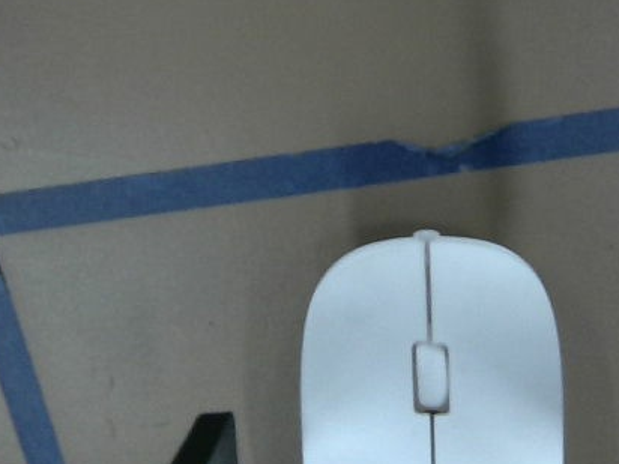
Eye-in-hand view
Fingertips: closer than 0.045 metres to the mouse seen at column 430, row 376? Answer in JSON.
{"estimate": true}
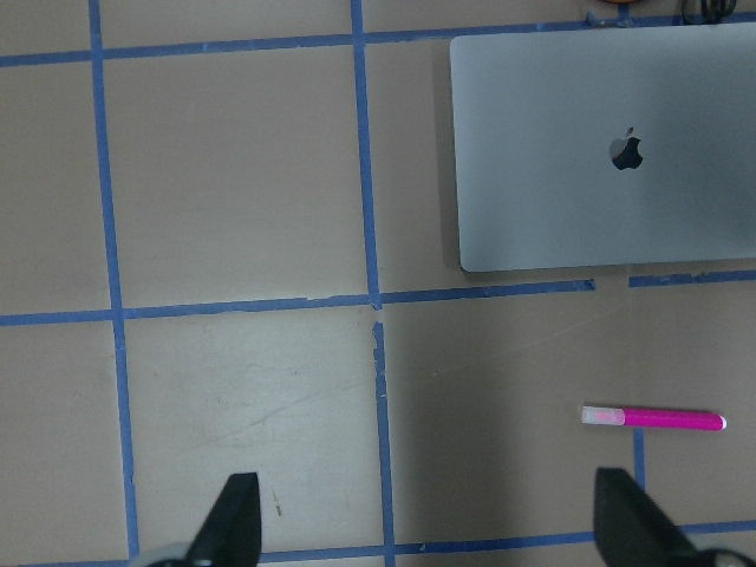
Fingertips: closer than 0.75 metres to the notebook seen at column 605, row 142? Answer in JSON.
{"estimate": true}
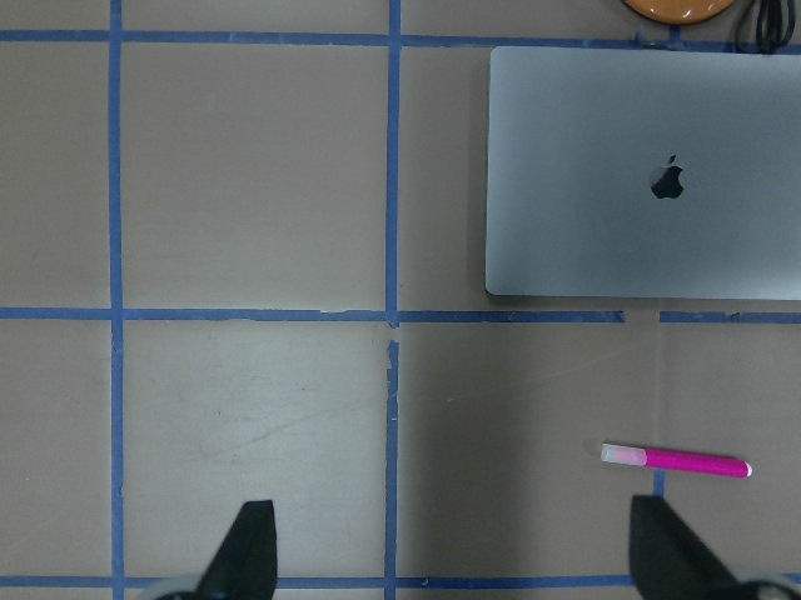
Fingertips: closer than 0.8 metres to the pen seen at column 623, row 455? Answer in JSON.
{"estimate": true}
